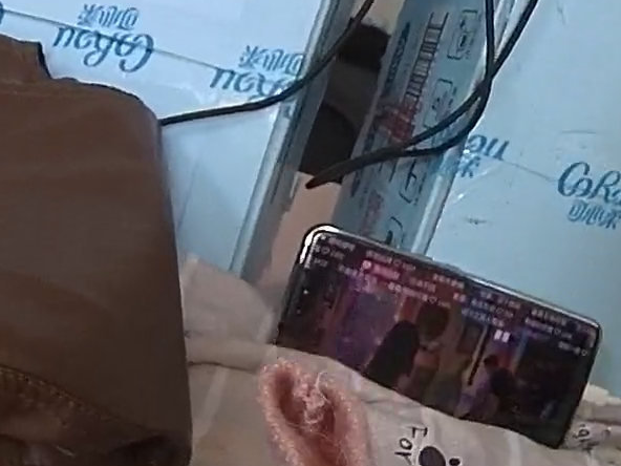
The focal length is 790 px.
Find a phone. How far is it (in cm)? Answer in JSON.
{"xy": [456, 343], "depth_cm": 38.0}
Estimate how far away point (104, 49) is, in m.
0.358
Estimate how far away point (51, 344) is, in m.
0.197
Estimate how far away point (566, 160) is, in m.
0.381
